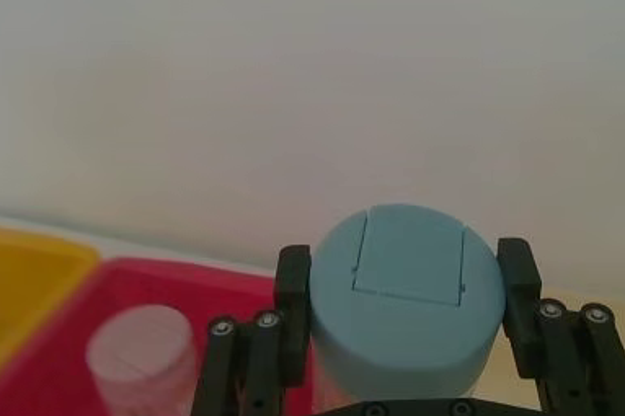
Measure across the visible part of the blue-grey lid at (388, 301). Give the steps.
True size: about 4.5 cm
Edges: (312, 304), (503, 297)
Size in the image = sqrt((503 - 312)^2 + (304 - 297)^2) = 191 px
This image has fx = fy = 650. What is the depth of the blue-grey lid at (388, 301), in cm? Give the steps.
Distance from the camera = focal length * true size / size in the image = 650 * 4.5 / 191 = 15.3 cm
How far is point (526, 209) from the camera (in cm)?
42.2
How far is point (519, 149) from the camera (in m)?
0.400
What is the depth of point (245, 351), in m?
0.145
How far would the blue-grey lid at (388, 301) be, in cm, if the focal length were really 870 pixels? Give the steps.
Distance from the camera = focal length * true size / size in the image = 870 * 4.5 / 191 = 20.5 cm
